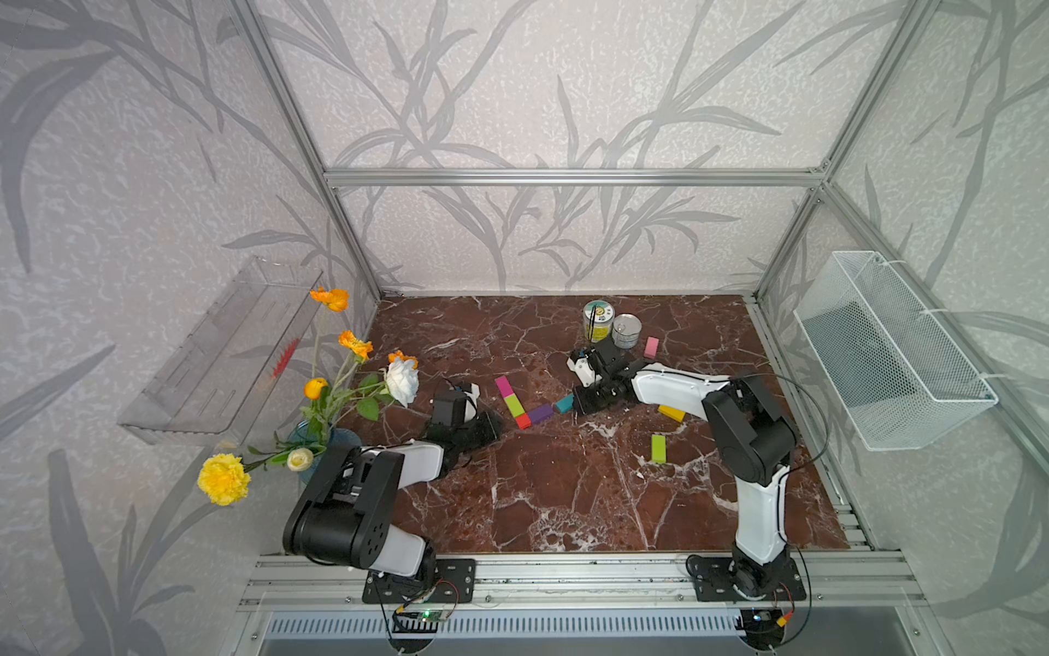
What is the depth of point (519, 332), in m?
1.143
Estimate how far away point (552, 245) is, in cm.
114.5
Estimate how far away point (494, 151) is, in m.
0.935
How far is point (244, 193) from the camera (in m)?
0.747
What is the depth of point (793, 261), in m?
1.124
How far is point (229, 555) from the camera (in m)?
0.714
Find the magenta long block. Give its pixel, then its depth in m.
(505, 387), 1.006 m
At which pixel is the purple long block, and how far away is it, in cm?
(546, 411), 97.5 cm
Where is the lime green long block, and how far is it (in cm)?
(517, 409), 97.3 cm
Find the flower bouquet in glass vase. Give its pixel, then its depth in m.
(224, 478), 0.593 m
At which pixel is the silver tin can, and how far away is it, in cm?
(626, 329), 107.5 cm
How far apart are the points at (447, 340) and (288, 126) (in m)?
0.596
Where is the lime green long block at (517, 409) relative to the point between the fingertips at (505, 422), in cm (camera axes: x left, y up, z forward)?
-2.7, 2.6, 3.0
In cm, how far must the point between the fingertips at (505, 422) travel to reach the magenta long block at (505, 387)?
9.8
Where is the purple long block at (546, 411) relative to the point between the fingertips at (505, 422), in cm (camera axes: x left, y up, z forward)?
-9.6, 1.9, 3.2
